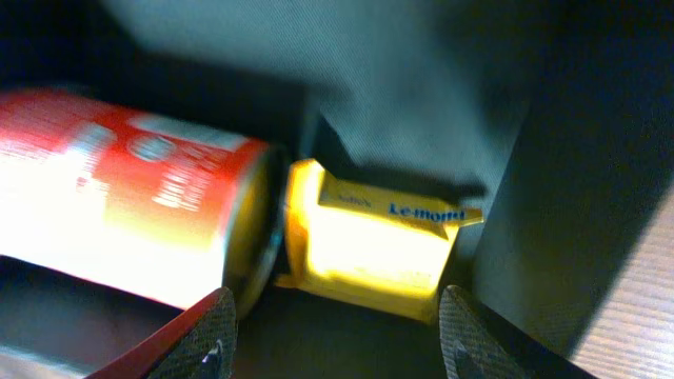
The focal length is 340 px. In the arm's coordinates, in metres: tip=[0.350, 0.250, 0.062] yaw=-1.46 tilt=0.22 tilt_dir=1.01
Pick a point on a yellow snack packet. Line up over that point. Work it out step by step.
Yellow snack packet: pixel (371, 235)
Spot straight below the gripper: (353, 245)
Gap right in the image ≈ 0.007 m
Gap up in the image ≈ 0.005 m
Image right, in the arm's axes = (cos(yaw), sin(yaw)) = (cos(-1.46), sin(-1.46)) = (0.111, -0.994)
Image up, in the arm's axes = (-sin(yaw), cos(yaw)) = (0.994, 0.111)
Move = gap right * image right + gap up * image up = 0.007 * (0.111, -0.994) + 0.005 * (0.994, 0.111) = (0.006, -0.006) m
New position = tip + move = (0.350, 0.250) + (0.006, -0.006) = (0.356, 0.244) m
Length of the move = sqrt(0.006^2 + (-0.006)^2) = 0.008 m
Lined up before moving (within 0.02 m)? 0.008 < 0.02, so yes
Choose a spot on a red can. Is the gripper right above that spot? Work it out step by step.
Red can: pixel (141, 195)
Spot straight below the gripper: (353, 245)
Gap right in the image ≈ -0.061 m
Gap up in the image ≈ 0.028 m
Image right, in the arm's axes = (cos(yaw), sin(yaw)) = (cos(-1.46), sin(-1.46)) = (0.111, -0.994)
Image up, in the arm's axes = (-sin(yaw), cos(yaw)) = (0.994, 0.111)
Move = gap right * image right + gap up * image up = -0.061 * (0.111, -0.994) + 0.028 * (0.994, 0.111) = (0.021, 0.064) m
New position = tip + move = (0.350, 0.250) + (0.021, 0.064) = (0.371, 0.314) m
Length of the move = sqrt(0.021^2 + 0.064^2) = 0.067 m
Lined up (within 0.02 m)? 0.067 >= 0.02, so no
